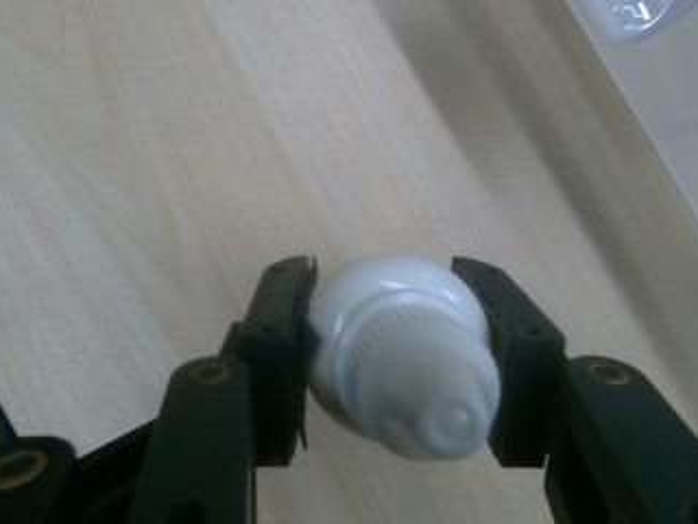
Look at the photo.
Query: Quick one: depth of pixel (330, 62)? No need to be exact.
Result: around 6 inches
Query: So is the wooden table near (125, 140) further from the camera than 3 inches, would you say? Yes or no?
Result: yes
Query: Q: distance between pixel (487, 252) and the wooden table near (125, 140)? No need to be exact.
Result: around 5 inches
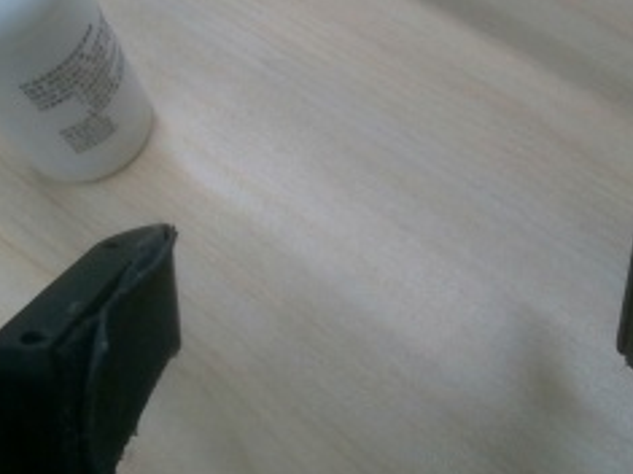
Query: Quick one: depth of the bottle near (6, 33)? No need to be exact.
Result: around 4 inches
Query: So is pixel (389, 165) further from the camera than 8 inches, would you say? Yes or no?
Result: no
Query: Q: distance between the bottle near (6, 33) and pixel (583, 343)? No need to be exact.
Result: around 5 inches
